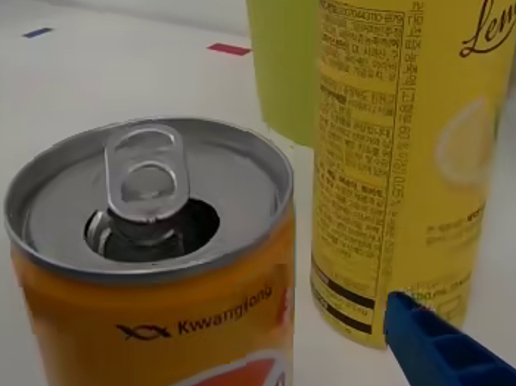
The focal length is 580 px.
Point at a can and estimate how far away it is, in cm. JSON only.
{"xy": [159, 298], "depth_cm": 8.5}
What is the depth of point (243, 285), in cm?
8.9
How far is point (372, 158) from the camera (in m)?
0.19
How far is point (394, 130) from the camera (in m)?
0.18
